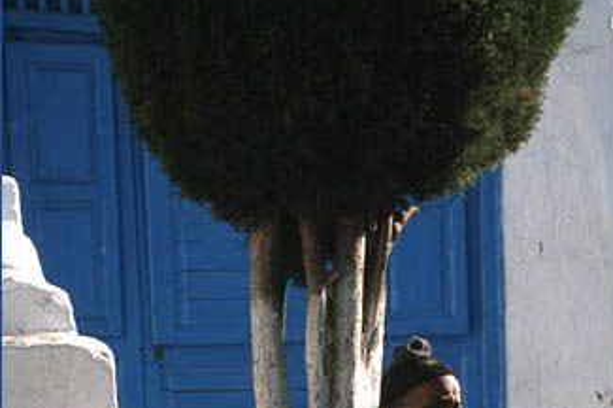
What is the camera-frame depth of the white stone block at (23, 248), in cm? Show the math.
Opposite edges: (6, 220), (23, 282)
Actual size across the line of sight ≈ 20.5 cm
Apparent size = sqrt((23 - 6)^2 + (282 - 220)^2) = 64 px
Focal length ≈ 3640 px
Depth = focal length * actual size / apparent size = 3640 * 20.5 / 64 = 1165.9 cm
